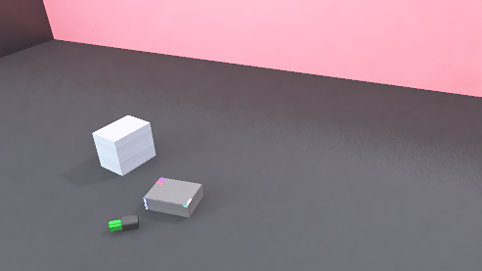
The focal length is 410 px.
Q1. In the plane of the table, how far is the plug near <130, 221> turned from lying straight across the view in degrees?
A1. 13 degrees

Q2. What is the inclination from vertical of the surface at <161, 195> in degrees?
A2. 88 degrees

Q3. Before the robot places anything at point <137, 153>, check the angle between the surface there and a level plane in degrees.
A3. 90 degrees

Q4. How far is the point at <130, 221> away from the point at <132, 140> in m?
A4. 0.152 meters

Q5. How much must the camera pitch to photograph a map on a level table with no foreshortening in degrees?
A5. 61 degrees

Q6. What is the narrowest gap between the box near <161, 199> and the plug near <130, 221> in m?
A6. 0.024 meters

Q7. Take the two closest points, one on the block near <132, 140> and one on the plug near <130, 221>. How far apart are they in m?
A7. 0.114 meters

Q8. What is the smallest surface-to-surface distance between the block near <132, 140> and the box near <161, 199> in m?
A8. 0.076 meters

